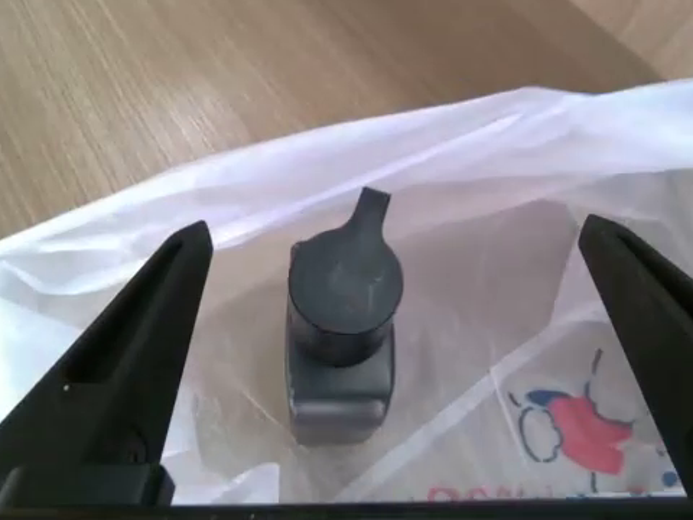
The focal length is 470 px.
The 3D distance between the point at 581,468 and the point at 146,165 comes to 28.7 cm.
From the viewpoint of this photo, the point at 212,299 is 24.7 cm away.
The range from the camera to the point at 550,286 is 26.3 cm.
As the crow flies, the point at 550,286 to the point at 212,299 is 18.7 cm.
